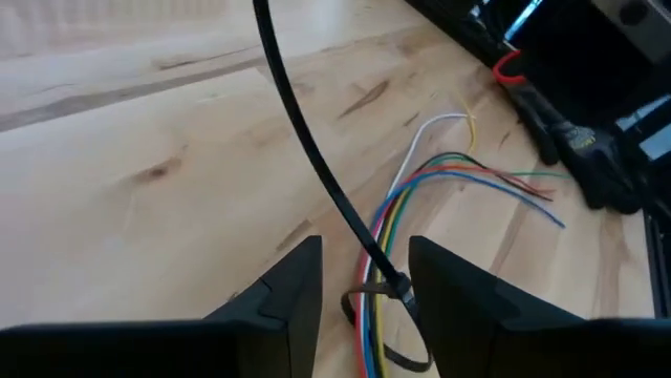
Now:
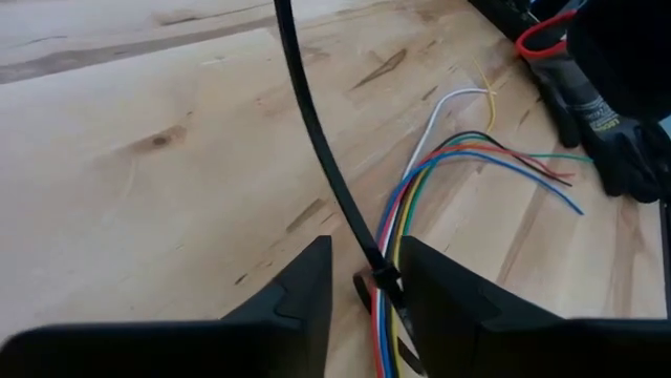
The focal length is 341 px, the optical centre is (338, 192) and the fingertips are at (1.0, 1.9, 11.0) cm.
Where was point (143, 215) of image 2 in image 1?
[142, 239]
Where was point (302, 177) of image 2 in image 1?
[293, 199]
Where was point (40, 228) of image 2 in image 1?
[47, 253]
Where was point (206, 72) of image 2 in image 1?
[200, 109]
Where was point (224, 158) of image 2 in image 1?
[218, 185]
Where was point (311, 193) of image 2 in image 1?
[300, 215]
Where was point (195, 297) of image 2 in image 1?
[191, 312]
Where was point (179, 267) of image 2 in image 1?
[177, 284]
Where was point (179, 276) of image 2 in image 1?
[177, 292]
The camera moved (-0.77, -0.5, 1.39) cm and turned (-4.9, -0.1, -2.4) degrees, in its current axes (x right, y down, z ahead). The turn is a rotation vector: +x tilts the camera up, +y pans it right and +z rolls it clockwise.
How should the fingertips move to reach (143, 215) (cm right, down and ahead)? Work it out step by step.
Match in image 1: (142, 239)
Lens distortion: small
With the camera's turn undone = (142, 239) rotated by (4.9, 0.1, 2.4) degrees = (143, 201)
Parallax in y = 201 - 215 = -14 px
Pixels from centre = 201 - 192 = 9 px
Depth = (focal length * move down - pixels from centre * move ahead) / parallax = (341 * (-0.5) - 9 * 1.39) / (-14) = (-170.5 - 12.51) / (-14) = -183.01 / (-14) = 13.1 cm
Right of the camera = (x - centre x) * depth / focal length = (143 - 338) * 13.1 / 341 = -7.5 cm
Down from the camera = (y - centre y) * depth / focal length = (215 - 192) * 13.1 / 341 = 0.9 cm
Offset = (right, down, depth) - fingertips = (-7.5, 0.9, 13.1) - (1.0, 1.9, 11.0) = (-8.5, -1.0, 2.1) cm
Would closing now pinch that exact spot? no
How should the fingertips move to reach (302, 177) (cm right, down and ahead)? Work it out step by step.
Match in image 1: (293, 199)
Lens distortion: small
With the camera's turn undone = (293, 199) rotated by (4.9, 0.1, 2.4) degrees = (294, 168)
Parallax in y = 168 - 177 = -9 px, too small to triangulate
Estimated depth ≈ 17.9 cm
Right of the camera = (x - centre x) * depth / focal length = (302 - 338) * 17.9 / 341 = -1.9 cm
Down from the camera = (y - centre y) * depth / focal length = (177 - 192) * 17.9 / 341 = -0.8 cm
Offset = (right, down, depth) - fingertips = (-1.9, -0.8, 17.9) - (1.0, 1.9, 11.0) = (-2.9, -2.7, 6.9) cm
Would closing now pinch that exact spot? no
